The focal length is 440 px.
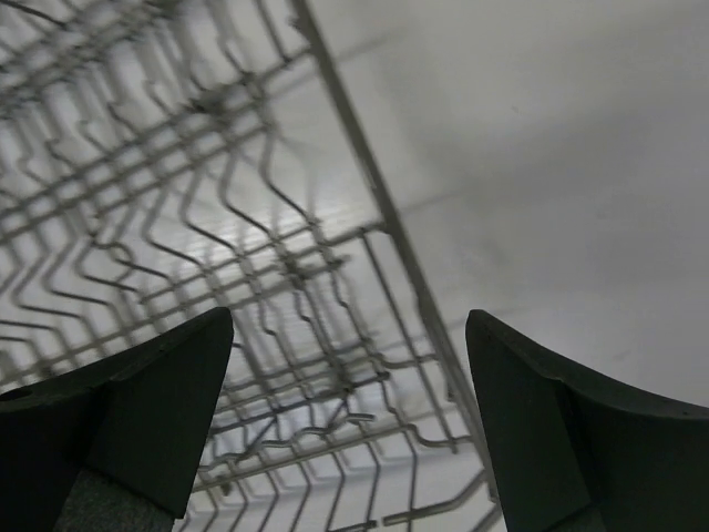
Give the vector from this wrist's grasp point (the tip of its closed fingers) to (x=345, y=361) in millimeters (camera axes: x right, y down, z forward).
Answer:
(-8, 52, 163)

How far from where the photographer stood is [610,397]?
2.92 inches

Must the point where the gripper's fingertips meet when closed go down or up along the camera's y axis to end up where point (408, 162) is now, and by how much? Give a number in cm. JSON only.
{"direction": "up", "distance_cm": 8.3}

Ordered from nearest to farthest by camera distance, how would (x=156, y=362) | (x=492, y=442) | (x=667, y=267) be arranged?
(x=156, y=362) → (x=492, y=442) → (x=667, y=267)

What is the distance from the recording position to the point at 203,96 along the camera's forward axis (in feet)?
0.95

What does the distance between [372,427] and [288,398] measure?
0.07m

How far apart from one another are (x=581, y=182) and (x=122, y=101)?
1.018ft

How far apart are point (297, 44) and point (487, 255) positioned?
18.2cm

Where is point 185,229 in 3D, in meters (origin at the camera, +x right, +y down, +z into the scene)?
(-0.129, -0.024, 0.312)

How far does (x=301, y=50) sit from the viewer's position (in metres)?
0.28

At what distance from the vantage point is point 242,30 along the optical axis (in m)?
0.28

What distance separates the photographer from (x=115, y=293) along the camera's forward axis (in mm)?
331

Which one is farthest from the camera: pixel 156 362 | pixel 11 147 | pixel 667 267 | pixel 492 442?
pixel 11 147

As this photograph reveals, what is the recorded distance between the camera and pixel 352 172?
0.938 feet

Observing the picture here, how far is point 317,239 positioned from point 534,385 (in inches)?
8.78

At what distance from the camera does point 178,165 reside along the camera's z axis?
30.3cm

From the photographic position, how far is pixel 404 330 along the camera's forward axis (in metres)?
0.30

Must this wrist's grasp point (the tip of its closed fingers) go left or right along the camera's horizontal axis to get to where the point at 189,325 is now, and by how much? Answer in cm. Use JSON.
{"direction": "left", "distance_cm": 4.4}

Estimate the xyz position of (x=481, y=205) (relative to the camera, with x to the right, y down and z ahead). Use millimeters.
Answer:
(75, -37, 277)

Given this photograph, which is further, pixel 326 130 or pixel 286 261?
pixel 286 261

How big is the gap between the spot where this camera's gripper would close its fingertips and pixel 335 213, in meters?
0.15

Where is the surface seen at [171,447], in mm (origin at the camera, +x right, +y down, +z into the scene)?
(-47, 45, 104)

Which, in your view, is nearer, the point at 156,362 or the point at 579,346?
the point at 156,362

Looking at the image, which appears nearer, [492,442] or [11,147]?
[492,442]

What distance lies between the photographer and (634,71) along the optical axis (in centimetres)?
24.9

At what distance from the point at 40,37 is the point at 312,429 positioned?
13.29 inches

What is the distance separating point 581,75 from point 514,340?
0.21 metres
